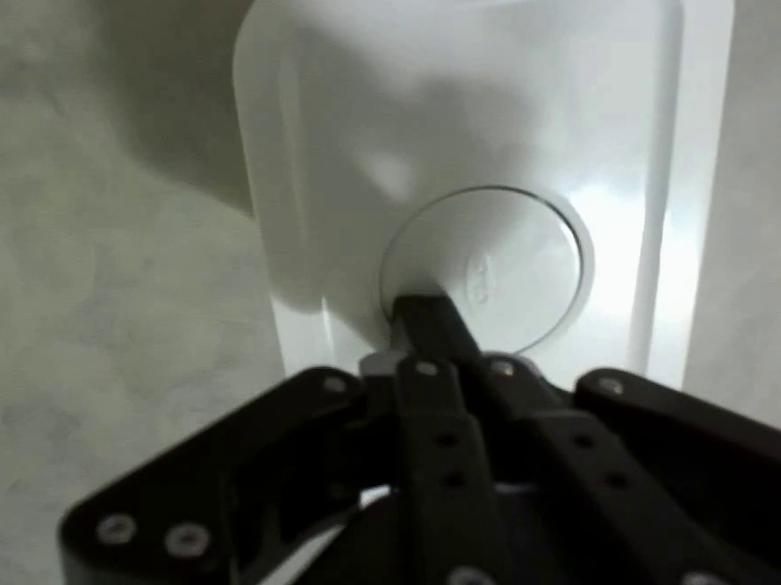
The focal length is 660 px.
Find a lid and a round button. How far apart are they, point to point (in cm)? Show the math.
Lid: at (418, 104), depth ≈ 14.8 cm
Round button: at (517, 264), depth ≈ 16.4 cm
Offset in the image plane ≈ 4.5 cm
Depth offset = 16.4 − 14.8 = 1.6 cm
Straight-line distance = √(offset in the image plane² + depth offset²) = √(4.5² + 1.6²) = 4.8 cm
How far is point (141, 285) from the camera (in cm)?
35.1
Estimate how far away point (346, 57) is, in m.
0.144
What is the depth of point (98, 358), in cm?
37.4
